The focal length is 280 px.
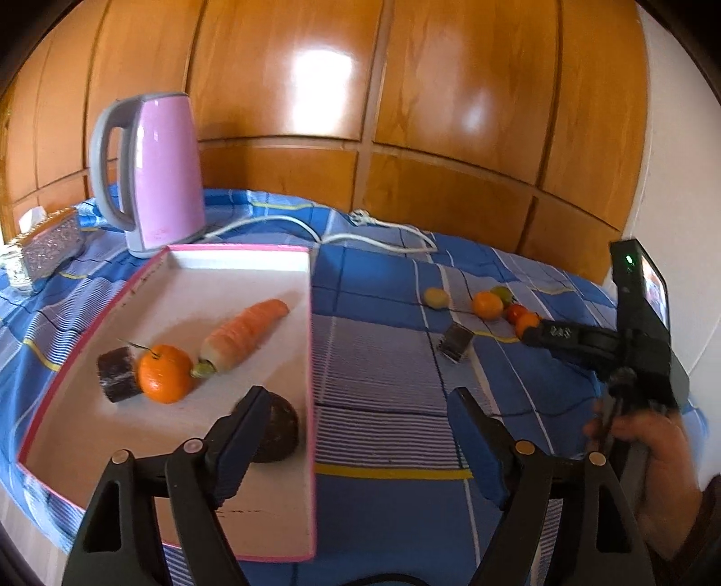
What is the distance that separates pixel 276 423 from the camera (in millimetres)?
132

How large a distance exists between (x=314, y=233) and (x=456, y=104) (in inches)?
14.66

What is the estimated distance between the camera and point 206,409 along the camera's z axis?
15.1cm

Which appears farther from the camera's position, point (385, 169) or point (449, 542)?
point (385, 169)

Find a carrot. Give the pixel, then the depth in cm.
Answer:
(245, 331), 18.8 cm

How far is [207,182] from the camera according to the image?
47.0 centimetres

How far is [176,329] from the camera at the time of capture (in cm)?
20.6

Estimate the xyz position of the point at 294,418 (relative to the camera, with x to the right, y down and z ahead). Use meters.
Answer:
(-0.034, 0.056, 0.138)

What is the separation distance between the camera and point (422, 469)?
14.5 cm

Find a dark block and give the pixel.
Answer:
[116,374]

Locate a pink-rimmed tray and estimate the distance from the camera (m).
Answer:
(289,349), 0.211 m

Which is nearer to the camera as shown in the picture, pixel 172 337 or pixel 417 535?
pixel 417 535

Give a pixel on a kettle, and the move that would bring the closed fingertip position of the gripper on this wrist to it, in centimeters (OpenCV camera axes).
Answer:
[152,166], offset (-27.0, -22.9, 12.0)

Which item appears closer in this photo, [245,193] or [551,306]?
[551,306]

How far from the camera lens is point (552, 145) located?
16.00 inches

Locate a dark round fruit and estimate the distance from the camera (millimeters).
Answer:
(277,426), 131 millimeters

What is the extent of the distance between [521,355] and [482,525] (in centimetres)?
19.2

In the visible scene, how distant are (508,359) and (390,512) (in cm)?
19.6

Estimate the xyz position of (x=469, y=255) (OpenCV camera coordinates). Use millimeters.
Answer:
(199, -103, 458)

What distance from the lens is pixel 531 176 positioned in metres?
0.46

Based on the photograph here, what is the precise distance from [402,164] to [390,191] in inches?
2.38

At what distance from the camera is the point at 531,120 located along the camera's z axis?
0.39 m
